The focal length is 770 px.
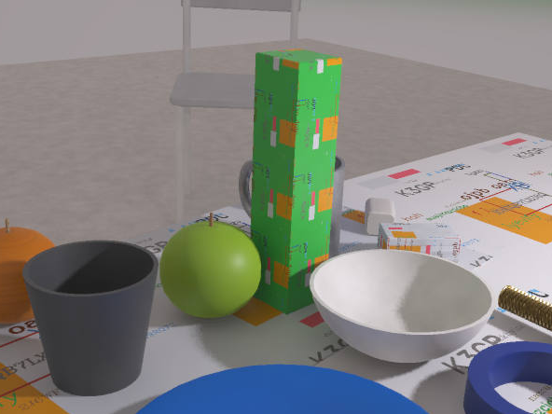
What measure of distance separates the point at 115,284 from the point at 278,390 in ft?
0.439

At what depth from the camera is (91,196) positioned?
2875 mm

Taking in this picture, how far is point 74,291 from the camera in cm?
51.8

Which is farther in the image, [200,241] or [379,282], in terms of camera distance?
[379,282]

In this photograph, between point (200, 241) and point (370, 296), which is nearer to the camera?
point (200, 241)

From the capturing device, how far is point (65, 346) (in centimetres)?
46.5

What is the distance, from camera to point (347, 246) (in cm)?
71.3

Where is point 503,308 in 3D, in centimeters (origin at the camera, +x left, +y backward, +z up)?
(-17.9, -59.6, -8.0)

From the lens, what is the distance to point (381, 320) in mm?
576

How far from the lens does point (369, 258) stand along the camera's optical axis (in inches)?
23.59

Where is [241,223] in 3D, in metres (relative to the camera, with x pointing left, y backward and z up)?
(0.034, -0.757, -0.016)

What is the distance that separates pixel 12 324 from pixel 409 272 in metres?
0.298

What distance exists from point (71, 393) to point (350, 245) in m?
0.313

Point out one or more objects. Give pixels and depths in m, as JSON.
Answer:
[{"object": "box", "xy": [293, 171], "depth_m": 0.545}, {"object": "plug", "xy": [378, 214], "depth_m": 0.729}]

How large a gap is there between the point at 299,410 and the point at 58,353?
149mm

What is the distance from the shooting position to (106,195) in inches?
113.78

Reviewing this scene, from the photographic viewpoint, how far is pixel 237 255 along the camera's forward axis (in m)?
0.550
